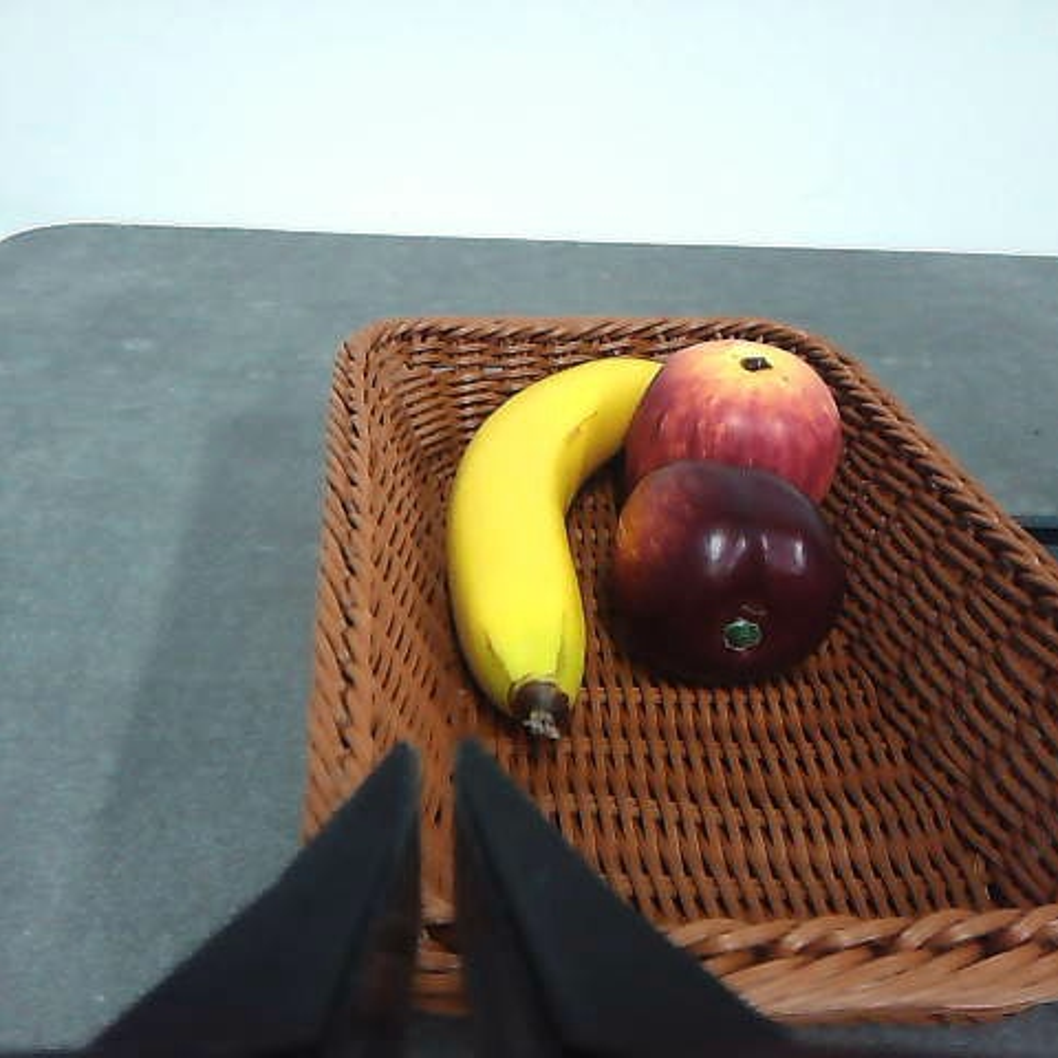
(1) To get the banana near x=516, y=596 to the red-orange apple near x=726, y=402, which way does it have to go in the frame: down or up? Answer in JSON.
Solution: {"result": "up"}
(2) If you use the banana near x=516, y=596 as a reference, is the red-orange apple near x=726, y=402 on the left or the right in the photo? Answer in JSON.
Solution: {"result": "right"}
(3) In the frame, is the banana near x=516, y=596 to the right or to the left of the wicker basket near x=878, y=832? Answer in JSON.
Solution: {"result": "left"}
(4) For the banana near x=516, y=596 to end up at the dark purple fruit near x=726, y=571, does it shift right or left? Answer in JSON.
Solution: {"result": "right"}
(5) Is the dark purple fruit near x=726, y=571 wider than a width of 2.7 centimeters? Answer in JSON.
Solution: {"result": true}
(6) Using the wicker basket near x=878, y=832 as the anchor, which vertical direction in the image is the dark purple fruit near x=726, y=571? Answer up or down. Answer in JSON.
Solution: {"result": "up"}
